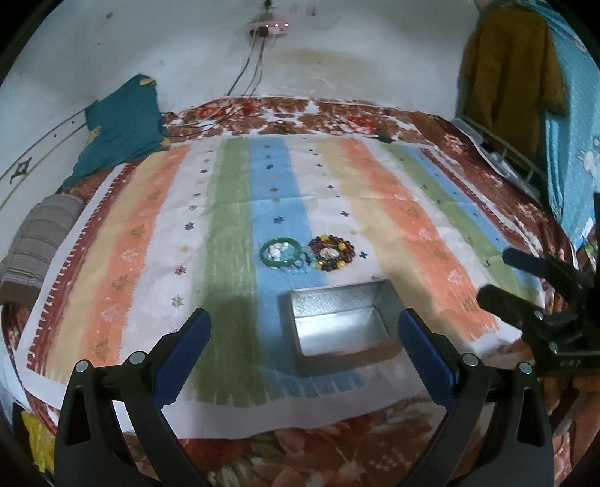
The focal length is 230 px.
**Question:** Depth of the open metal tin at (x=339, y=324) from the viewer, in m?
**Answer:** about 0.317 m

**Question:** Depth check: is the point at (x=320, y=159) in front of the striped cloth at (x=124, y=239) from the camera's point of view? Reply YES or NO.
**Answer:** NO

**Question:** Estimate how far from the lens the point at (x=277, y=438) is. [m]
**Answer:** about 0.152 m

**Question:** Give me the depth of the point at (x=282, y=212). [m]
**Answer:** about 0.482 m

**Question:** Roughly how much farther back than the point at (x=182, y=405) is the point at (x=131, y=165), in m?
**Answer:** about 0.404 m

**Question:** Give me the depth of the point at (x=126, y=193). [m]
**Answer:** about 0.498 m

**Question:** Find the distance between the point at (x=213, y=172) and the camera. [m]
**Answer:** about 0.575 m

